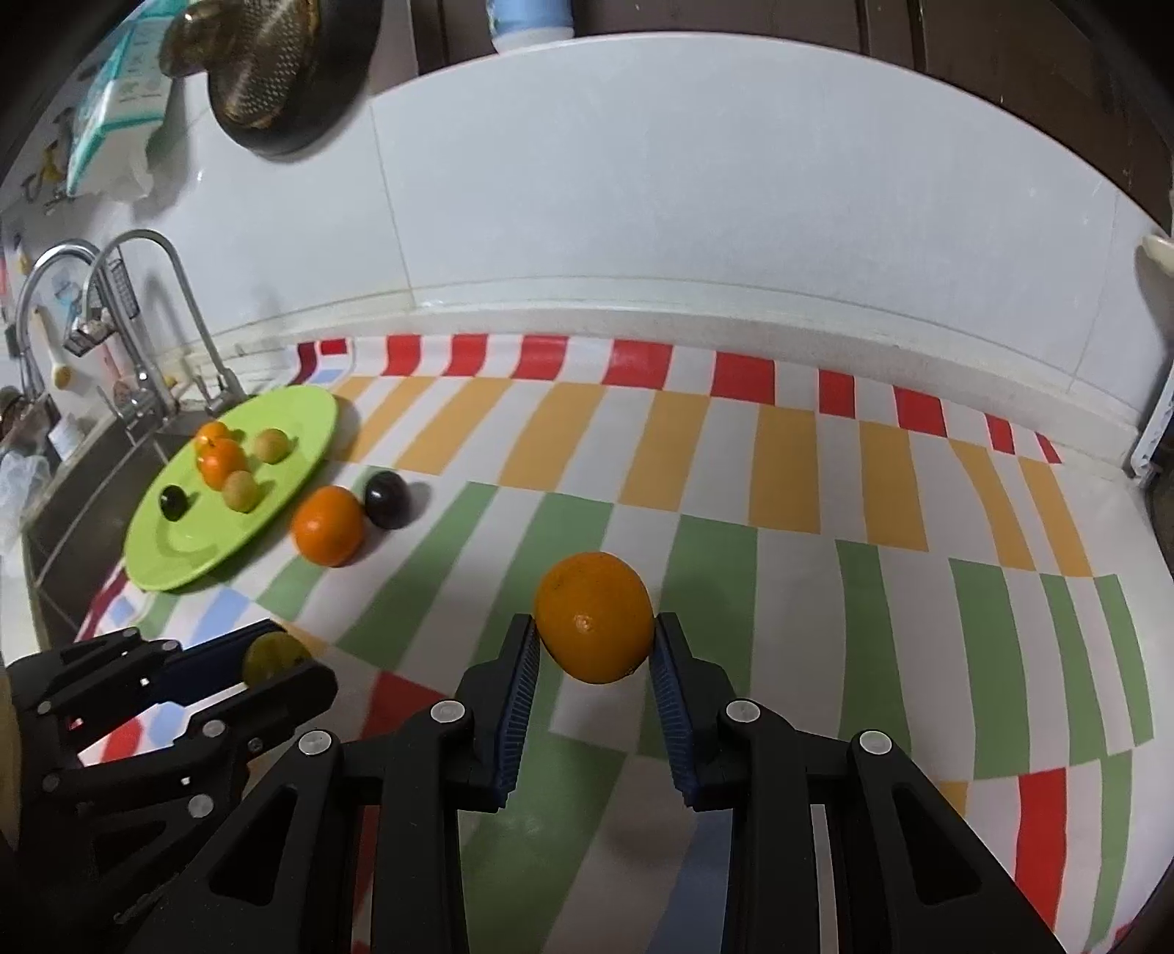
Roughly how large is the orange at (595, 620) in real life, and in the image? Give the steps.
True size ≈ 3.4 cm
Endpoints: (571, 556), (618, 680)
Apparent size = √((618 - 571)² + (680 - 556)²) = 133 px
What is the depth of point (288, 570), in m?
0.209
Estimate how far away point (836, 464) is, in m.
0.233
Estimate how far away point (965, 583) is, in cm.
16.8
